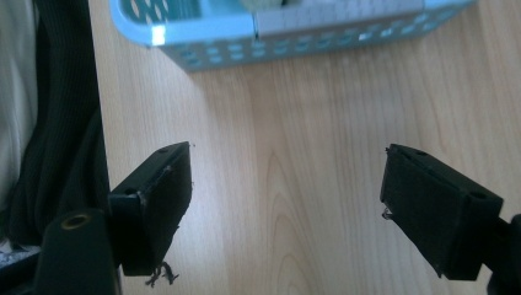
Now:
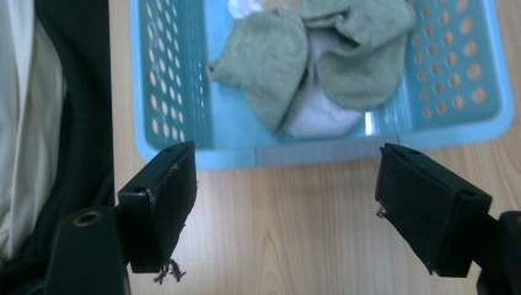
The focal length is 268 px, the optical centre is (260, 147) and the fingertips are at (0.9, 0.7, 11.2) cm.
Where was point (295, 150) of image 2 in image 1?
[300, 11]
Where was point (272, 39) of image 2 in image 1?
out of view
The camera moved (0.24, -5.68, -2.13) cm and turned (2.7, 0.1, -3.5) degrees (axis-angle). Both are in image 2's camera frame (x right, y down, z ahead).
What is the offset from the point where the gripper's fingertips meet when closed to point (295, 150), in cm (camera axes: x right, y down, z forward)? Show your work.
Same point in image 1: (300, 11)
Lens distortion: small
Corrected for the turn = (300, 11) rotated by (-2.7, -0.1, 3.5) degrees = (306, 29)
Disparity in y = 29 - 150 = -121 px
Pixels from centre = 29 - 147 = -118 px
Depth = (focal length * move down - pixels from centre * move ahead) / disparity = (268 * (-5.68) - (-118) * (-2.13)) / (-121) = (-1522.24 - 251.34) / (-121) = -1773.58 / (-121) = 14.7 cm
Right of the camera = (x - centre x) * depth / focal length = (295 - 260) * 14.7 / 268 = 1.9 cm
Down from the camera = (y - centre y) * depth / focal length = (150 - 147) * 14.7 / 268 = 0.2 cm
From the fingertips = (right, down, depth) - fingertips = (1.9, 0.2, 14.7) - (0.9, 0.7, 11.2) = (1.0, -0.5, 3.5) cm
Is that point where the fingertips would close? no
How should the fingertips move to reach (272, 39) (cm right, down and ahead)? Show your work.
Same point in image 1: out of view, so can't triangulate
Estimated depth ≈ 18.1 cm
Right of the camera = (x - centre x) * depth / focal length = (272 - 260) * 18.1 / 268 = 0.8 cm
Down from the camera = (y - centre y) * depth / focal length = (39 - 147) * 18.1 / 268 = -7.3 cm
From the fingertips = (right, down, depth) - fingertips = (0.8, -7.3, 18.1) - (0.9, 0.7, 11.2) = (-0.1, -8.0, 6.9) cm
Is that point where the fingertips would close? no
